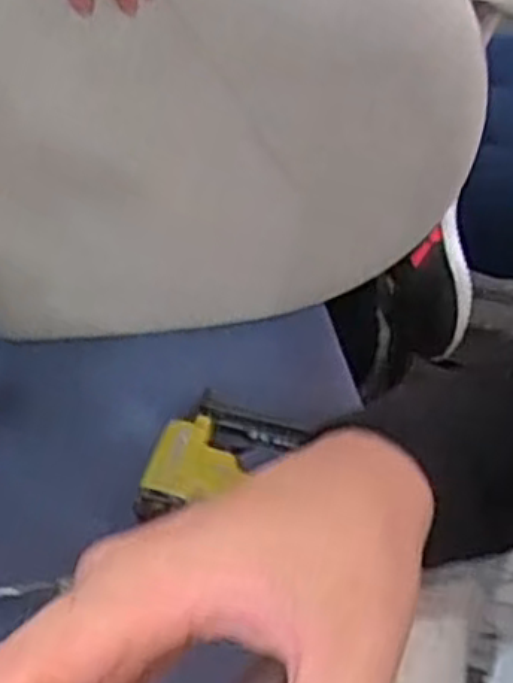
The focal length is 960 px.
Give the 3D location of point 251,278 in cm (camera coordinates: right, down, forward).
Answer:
(-0.5, -5.9, 89.0)

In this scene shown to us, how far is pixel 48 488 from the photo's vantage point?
92.7 centimetres

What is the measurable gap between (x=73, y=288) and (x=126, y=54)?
0.890ft

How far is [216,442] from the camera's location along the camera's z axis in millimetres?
872

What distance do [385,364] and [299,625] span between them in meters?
0.95

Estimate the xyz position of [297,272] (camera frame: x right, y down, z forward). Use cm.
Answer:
(3.8, -6.5, 89.5)

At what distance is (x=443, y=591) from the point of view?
1.112 feet

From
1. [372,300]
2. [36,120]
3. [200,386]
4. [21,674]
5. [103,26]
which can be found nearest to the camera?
[21,674]

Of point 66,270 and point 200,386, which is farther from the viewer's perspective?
point 200,386

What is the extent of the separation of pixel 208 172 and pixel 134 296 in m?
0.17

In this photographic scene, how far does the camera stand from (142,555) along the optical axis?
0.25 m

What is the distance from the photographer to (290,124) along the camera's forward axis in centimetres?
72.8

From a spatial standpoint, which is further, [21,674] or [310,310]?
[310,310]

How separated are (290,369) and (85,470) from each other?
0.22 m

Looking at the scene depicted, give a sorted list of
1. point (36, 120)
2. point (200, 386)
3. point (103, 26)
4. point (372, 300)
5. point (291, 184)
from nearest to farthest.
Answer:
point (103, 26)
point (36, 120)
point (291, 184)
point (200, 386)
point (372, 300)

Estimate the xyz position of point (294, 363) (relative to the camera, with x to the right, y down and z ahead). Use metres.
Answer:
(0.038, 0.021, 0.953)

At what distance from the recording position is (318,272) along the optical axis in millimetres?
901

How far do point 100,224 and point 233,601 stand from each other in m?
0.60

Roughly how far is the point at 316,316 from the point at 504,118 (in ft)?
1.73

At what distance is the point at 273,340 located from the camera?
95.2 centimetres

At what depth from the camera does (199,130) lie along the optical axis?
0.73 m

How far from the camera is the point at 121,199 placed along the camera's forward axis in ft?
2.59

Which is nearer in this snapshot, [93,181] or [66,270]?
[93,181]
